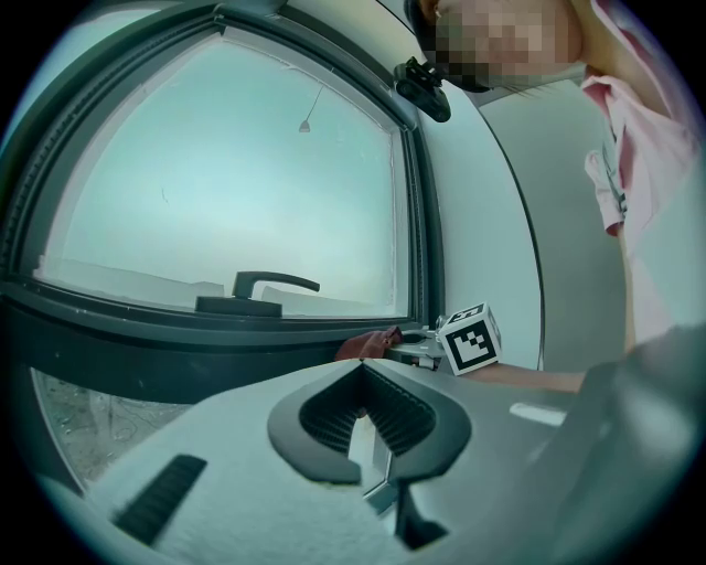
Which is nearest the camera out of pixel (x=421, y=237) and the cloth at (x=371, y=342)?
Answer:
The cloth at (x=371, y=342).
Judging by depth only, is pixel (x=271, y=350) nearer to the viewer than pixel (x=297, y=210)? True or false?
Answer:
True.
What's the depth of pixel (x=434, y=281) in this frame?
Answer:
~45.4 cm.
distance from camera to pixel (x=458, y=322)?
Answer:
~17.3 cm.
